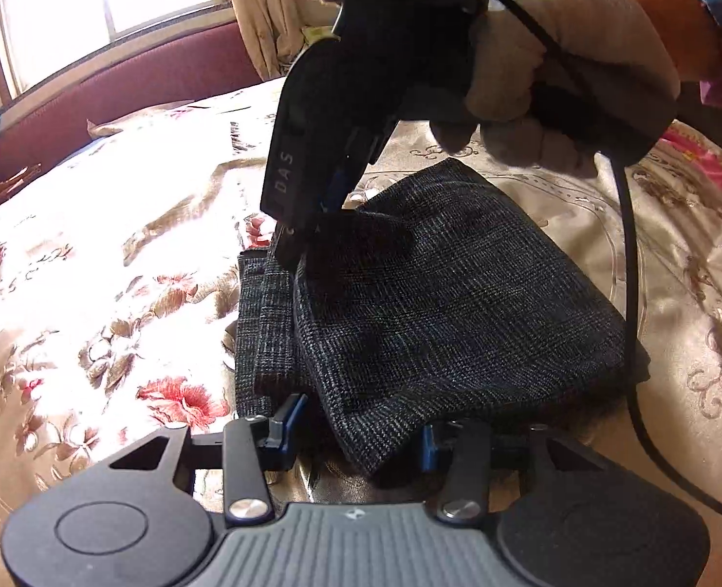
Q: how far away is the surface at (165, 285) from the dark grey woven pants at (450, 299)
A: 23.1 cm
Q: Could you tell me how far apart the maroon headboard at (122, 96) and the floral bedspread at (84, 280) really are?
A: 169.8 cm
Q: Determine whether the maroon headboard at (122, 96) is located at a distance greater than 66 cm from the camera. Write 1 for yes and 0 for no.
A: 1
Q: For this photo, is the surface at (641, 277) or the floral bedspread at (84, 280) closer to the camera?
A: the surface at (641, 277)
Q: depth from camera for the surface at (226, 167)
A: 41.2 cm
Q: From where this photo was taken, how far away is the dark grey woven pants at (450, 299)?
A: 17.6 cm
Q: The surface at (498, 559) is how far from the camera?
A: 4.3 cm
